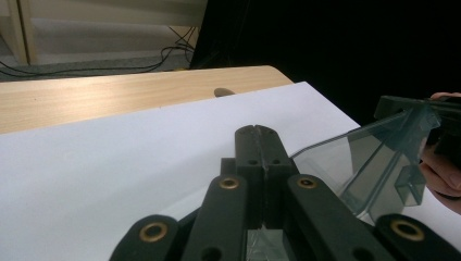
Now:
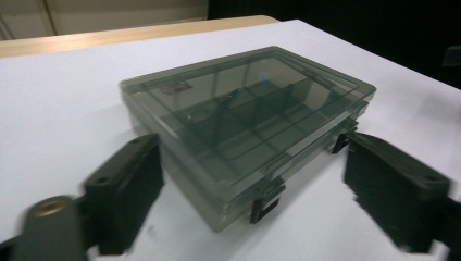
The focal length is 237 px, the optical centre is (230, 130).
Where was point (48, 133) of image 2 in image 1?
out of view
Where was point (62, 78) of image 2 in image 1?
[69, 176]
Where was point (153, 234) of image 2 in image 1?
out of view
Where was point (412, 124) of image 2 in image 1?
hidden
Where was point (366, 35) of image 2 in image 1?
[353, 93]
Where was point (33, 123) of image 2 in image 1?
out of view
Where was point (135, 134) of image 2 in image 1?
out of view
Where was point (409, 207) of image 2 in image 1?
on the gripper
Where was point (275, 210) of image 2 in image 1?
out of view
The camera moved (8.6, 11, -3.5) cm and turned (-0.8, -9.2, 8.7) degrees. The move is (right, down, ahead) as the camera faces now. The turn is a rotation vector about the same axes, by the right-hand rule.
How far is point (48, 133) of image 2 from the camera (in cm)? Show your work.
Same point in image 1: out of view, so can't triangulate
Depth by eye ≈ 19.7 cm
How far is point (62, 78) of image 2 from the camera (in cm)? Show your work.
Same point in image 1: (69, 176)
Lens distortion: small
With the camera's turn undone = (69, 176) rotated by (0.8, 9.2, -8.7) degrees = (127, 188)
Disparity in y = 188 − 78 = 110 px
Pixels from centre = 188 − 130 = 58 px
Depth = (focal length × move down − pixels from centre × move ahead) ÷ disparity = (237 × 11 − 58 × (-3.5)) ÷ 110 = (2607 − (-203)) ÷ 110 = 2810 ÷ 110 = 25.5 cm
